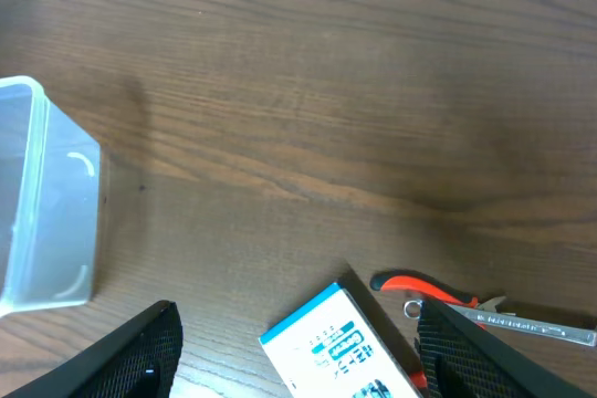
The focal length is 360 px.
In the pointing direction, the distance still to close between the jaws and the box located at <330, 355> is 11.6 centimeters.
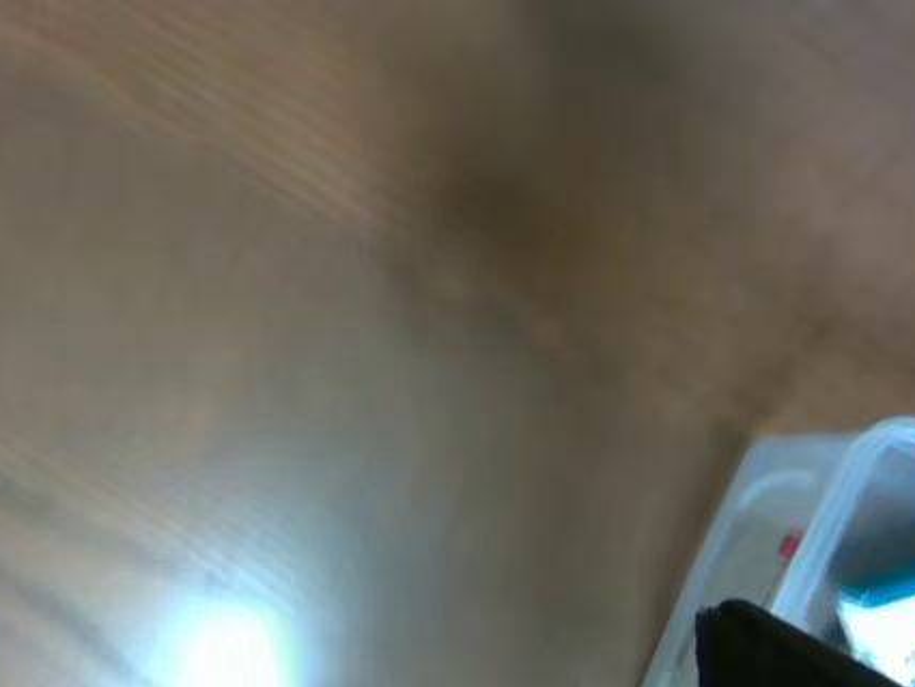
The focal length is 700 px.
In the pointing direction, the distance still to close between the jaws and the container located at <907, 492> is 21.2 centimeters.
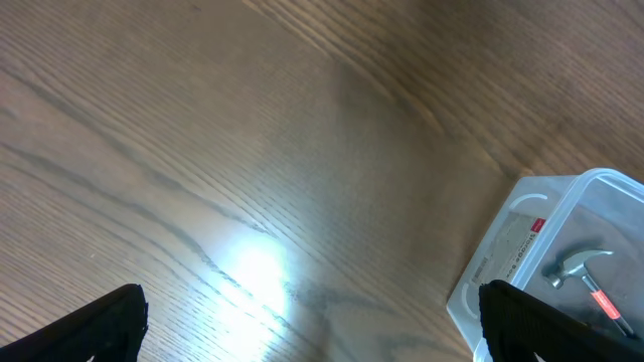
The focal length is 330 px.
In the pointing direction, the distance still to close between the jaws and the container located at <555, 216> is 13.5 centimeters.
